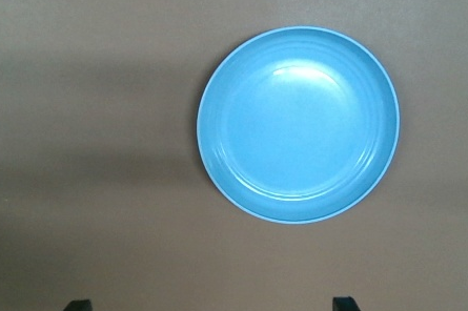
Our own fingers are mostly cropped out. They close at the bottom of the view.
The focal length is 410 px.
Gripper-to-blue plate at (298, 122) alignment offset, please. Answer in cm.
To face the blue plate at (298, 122) head-on, the hand should translate 7.1 centimeters right and 6.5 centimeters up.
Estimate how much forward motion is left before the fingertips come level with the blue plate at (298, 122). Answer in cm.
Along where the gripper points, the separation between its tips and the blue plate at (298, 122) is 25.9 centimeters.
